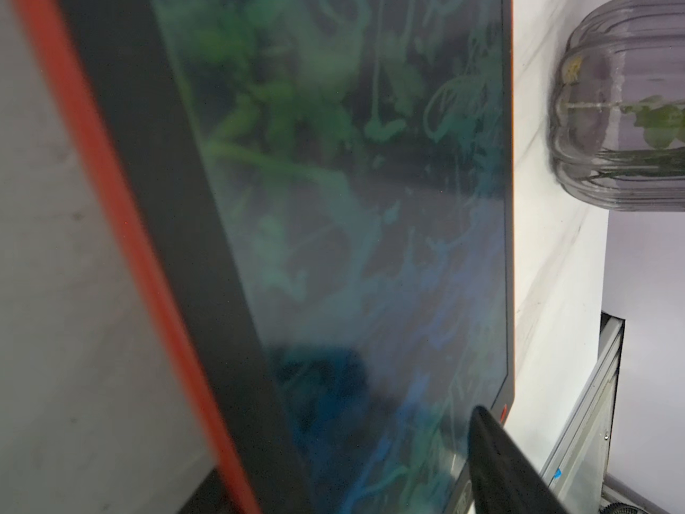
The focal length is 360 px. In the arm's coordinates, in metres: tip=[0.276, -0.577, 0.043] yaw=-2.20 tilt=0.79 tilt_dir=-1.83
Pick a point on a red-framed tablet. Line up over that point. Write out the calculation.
Red-framed tablet: pixel (335, 30)
Where the gripper would land: (332, 387)
Error right in the image ≈ -0.015 m
Error up in the image ≈ 0.088 m
Image right, in the arm's axes = (cos(yaw), sin(yaw)) = (cos(-2.20), sin(-2.20)) = (-0.589, -0.808)
Image up, in the arm's axes = (-sin(yaw), cos(yaw)) = (0.808, -0.589)
Move = error right · image right + error up · image up = -0.015 · (-0.589, -0.808) + 0.088 · (0.808, -0.589) = (0.080, -0.040) m
New position = tip + move = (0.276, -0.577) + (0.080, -0.040) = (0.356, -0.617) m
Distance to move = √(0.080² + (-0.040)²) = 0.089 m
Lined up before moving (within 0.02 m)? 0.089 ≥ 0.02, so no
